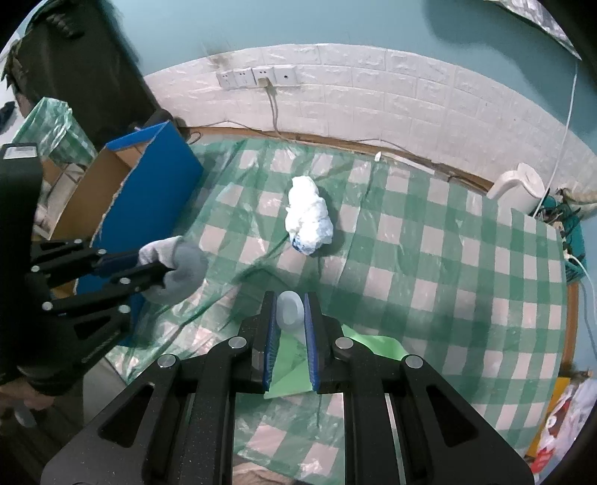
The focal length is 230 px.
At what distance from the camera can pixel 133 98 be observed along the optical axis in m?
0.777

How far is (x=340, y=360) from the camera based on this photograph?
73mm

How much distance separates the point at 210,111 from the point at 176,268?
1000 millimetres

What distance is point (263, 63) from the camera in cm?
59.6

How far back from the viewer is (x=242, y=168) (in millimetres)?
321

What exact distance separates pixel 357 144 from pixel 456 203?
0.613 metres

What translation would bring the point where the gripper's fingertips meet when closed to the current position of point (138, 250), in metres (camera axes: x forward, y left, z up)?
(0.030, 0.124, 0.029)

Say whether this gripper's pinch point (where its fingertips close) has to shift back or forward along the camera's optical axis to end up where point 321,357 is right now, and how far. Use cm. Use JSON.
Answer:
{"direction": "back", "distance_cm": 5.7}

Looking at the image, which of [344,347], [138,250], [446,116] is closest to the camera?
[344,347]

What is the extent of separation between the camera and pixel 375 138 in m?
0.713

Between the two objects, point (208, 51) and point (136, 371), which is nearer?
point (136, 371)

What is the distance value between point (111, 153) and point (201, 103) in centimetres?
67.8

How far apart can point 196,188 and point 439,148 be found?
0.740m

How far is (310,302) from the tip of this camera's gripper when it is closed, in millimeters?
25

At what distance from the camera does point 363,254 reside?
25.6 cm

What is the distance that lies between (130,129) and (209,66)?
21.28 inches

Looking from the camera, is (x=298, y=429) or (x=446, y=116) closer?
(x=298, y=429)

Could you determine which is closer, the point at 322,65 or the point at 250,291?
the point at 250,291

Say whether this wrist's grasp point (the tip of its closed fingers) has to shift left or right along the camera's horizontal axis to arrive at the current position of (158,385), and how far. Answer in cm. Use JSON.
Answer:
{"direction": "left", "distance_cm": 4.2}

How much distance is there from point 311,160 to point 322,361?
27.8 centimetres

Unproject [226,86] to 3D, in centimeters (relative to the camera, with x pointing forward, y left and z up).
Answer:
(72.8, 24.4, 60.6)

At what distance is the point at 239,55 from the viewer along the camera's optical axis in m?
0.583

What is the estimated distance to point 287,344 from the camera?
226 millimetres

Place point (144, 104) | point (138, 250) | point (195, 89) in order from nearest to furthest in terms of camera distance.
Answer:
point (138, 250)
point (195, 89)
point (144, 104)

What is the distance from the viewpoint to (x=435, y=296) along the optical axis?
22.0 cm

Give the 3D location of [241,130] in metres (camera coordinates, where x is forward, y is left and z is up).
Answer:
(0.941, 0.213, 0.500)

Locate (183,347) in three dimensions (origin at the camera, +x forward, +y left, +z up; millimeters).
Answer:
(230, 124, -124)
